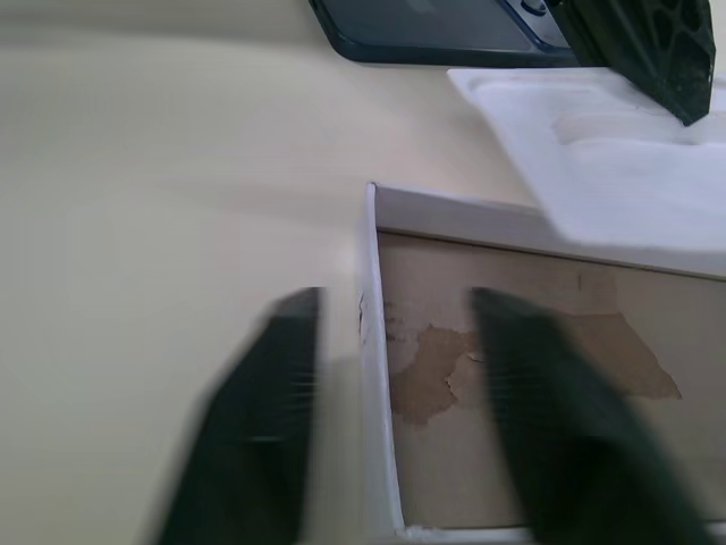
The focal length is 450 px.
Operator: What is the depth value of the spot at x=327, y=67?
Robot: 0.219 meters.
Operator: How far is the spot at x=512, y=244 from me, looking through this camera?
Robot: 0.148 meters.
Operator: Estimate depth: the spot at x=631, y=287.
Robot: 0.154 meters.
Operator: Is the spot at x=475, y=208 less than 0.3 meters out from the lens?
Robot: Yep.
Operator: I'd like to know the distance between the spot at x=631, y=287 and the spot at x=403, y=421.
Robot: 0.100 meters.
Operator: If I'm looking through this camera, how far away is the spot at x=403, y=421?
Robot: 0.108 meters.
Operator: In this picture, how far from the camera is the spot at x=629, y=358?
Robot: 0.139 meters.
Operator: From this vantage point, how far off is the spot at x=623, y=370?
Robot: 0.136 meters.
